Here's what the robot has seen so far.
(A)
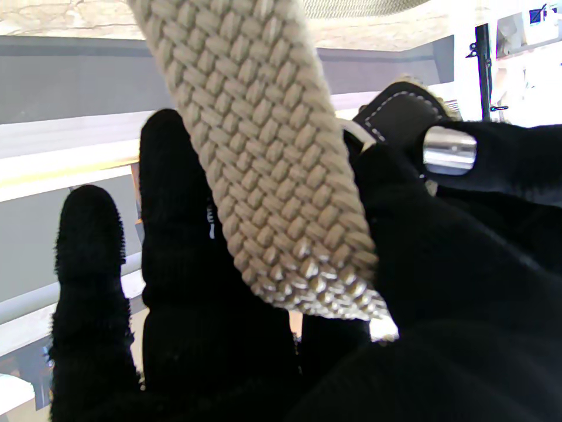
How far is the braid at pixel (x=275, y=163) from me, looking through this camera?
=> approximately 7.2 centimetres
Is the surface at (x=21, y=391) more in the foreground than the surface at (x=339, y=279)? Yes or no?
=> no
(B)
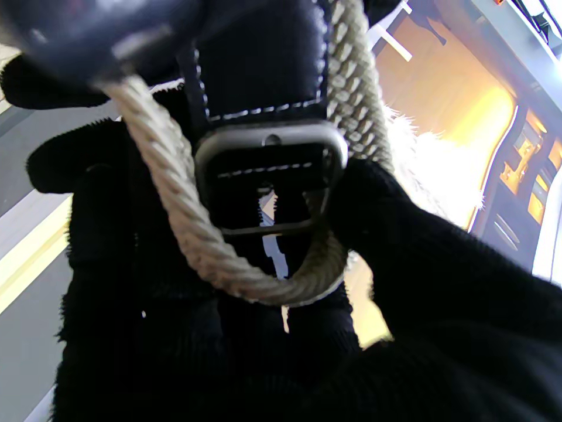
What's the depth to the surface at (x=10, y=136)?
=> approximately 32.6 centimetres
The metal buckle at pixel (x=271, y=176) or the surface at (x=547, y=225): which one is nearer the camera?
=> the metal buckle at pixel (x=271, y=176)
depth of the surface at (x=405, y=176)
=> approximately 56.9 centimetres
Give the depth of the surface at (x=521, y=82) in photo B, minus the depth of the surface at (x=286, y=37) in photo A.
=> 73.4 centimetres
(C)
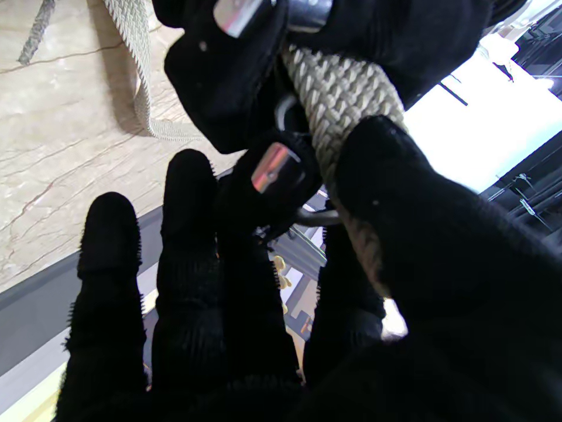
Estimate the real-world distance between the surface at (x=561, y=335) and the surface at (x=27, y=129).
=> approximately 29.3 centimetres
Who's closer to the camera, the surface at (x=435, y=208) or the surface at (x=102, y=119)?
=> the surface at (x=435, y=208)
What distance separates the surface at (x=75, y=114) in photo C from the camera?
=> approximately 24.6 centimetres
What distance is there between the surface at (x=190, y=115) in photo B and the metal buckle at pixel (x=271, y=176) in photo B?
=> approximately 2.7 centimetres
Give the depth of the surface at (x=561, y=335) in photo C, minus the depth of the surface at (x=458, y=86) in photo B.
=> -65.0 centimetres
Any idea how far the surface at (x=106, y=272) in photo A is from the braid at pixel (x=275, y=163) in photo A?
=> approximately 6.2 centimetres
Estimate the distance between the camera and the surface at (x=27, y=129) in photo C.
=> approximately 21.7 centimetres
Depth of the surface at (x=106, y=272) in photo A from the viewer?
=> approximately 9.2 centimetres
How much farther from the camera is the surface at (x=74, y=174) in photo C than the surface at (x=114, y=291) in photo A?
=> 20.9 centimetres
